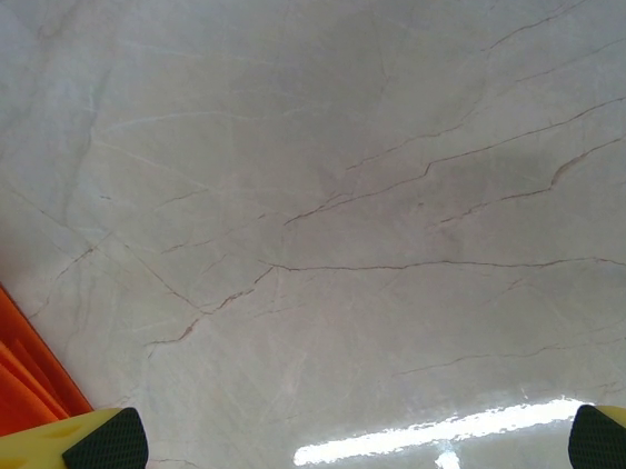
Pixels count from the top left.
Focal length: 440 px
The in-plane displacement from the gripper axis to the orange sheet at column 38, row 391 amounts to 13.3 cm left and 5.6 cm down.
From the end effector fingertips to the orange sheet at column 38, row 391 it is 16.1 cm.
